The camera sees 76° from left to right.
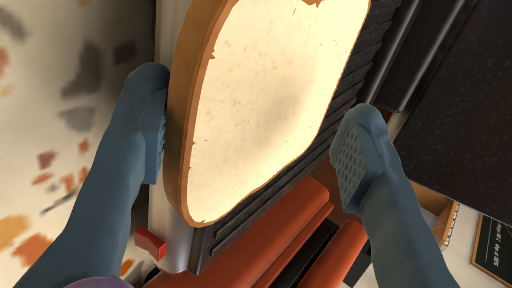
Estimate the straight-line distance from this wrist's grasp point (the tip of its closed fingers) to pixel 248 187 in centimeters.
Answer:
4.0

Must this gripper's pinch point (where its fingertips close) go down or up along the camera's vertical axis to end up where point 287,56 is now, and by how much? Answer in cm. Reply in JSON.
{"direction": "up", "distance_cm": 2.1}

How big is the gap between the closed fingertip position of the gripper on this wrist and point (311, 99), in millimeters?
42

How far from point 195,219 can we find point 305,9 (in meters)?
0.094

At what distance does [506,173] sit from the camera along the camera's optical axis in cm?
31.3

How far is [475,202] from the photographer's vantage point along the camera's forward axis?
339 mm

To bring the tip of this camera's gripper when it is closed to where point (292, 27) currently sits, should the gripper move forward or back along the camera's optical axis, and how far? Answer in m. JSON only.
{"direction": "back", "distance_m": 0.024}

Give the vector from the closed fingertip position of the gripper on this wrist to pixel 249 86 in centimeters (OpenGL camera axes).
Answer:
(-0.3, 0.9, 2.3)

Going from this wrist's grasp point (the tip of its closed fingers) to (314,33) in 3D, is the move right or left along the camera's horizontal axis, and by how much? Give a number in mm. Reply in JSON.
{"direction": "right", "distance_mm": 22}

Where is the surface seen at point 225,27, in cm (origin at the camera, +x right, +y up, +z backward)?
(-0.8, 3.2, -9.1)

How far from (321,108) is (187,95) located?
10.7 centimetres

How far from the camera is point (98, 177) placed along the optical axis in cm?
7.9

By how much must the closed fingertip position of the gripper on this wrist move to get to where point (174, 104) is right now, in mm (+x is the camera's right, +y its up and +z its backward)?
(-27, 1, 31)

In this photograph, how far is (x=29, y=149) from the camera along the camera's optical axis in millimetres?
136

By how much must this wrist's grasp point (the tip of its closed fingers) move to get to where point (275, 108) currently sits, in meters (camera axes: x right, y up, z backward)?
(0.007, 0.003, 0.001)

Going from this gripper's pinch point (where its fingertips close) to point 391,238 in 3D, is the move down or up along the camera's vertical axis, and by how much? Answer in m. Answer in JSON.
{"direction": "down", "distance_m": 0.037}

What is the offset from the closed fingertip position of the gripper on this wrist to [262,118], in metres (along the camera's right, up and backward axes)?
(0.002, -0.001, 0.004)

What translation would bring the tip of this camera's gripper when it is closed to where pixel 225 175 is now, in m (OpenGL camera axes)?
(-0.014, -0.024, -0.001)

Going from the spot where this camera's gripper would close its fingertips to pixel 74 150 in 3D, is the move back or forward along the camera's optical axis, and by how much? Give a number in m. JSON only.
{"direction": "forward", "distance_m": 0.019}

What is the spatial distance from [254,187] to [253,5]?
0.308 ft
